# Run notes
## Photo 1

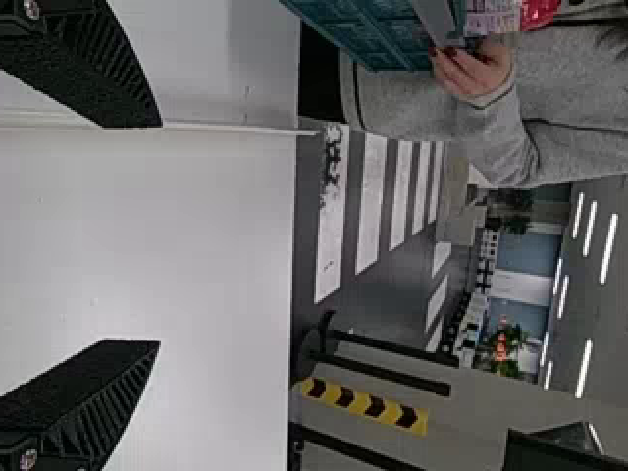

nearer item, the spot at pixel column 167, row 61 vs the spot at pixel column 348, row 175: the spot at pixel column 167, row 61
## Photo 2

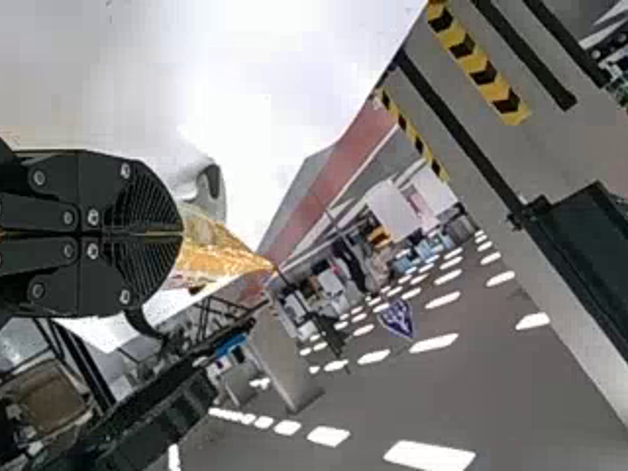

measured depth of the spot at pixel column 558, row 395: 3.41 meters
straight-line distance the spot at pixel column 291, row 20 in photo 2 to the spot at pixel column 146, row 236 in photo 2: 0.28 meters
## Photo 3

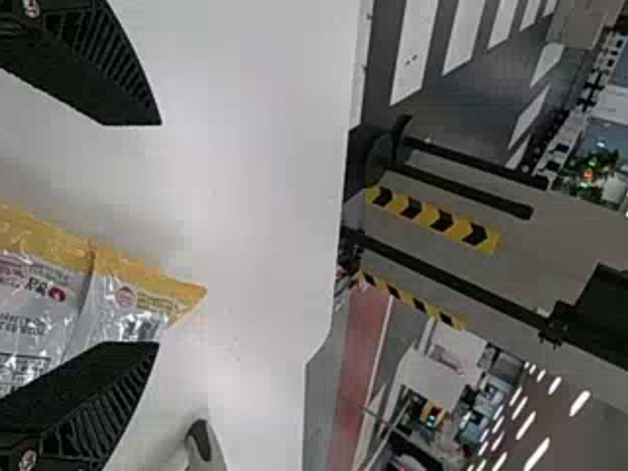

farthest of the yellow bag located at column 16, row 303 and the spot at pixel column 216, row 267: the spot at pixel column 216, row 267
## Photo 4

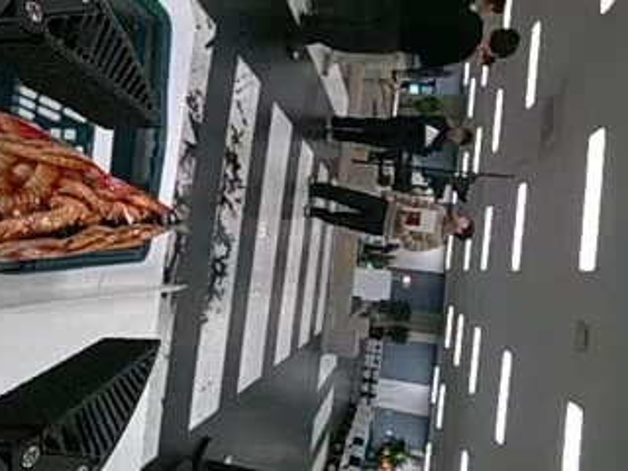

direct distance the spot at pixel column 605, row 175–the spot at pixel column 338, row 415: 7.90 meters
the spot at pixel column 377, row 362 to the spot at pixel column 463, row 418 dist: 6.22 meters
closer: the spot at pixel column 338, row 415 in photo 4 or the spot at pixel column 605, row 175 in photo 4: the spot at pixel column 605, row 175 in photo 4
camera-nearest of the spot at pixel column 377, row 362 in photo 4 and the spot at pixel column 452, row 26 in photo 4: the spot at pixel column 452, row 26 in photo 4
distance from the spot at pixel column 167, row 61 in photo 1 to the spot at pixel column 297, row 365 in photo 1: 2.36 meters
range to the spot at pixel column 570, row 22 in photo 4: 4.97 meters
